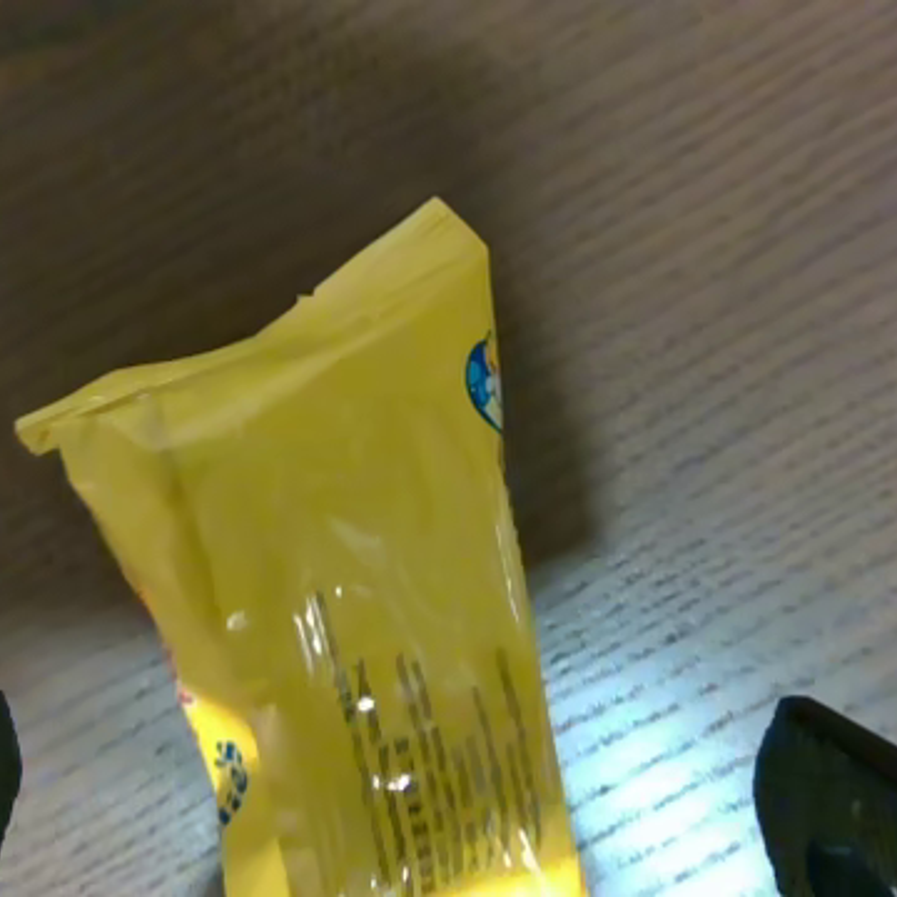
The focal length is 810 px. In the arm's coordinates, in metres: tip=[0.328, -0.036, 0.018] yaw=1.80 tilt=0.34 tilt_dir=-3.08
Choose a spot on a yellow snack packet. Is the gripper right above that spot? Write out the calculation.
Yellow snack packet: at (285, 459)
Where the gripper would land: (375, 736)
Offset right in the image ≈ -0.010 m
Offset up in the image ≈ 0.032 m
Image right, in the arm's axes = (cos(yaw), sin(yaw)) = (cos(1.80), sin(1.80)) = (-0.227, 0.974)
Image up, in the arm's axes = (-sin(yaw), cos(yaw)) = (-0.974, -0.227)
Move = offset right * image right + offset up * image up = -0.010 * (-0.227, 0.974) + 0.032 * (-0.974, -0.227) = (-0.029, -0.017) m
New position = tip + move = (0.328, -0.036) + (-0.029, -0.017) = (0.299, -0.053) m
Length of the move = sqrt((-0.029)^2 + (-0.017)^2) = 0.034 m
Lined up (within 0.02 m)? 0.034 >= 0.02, so no
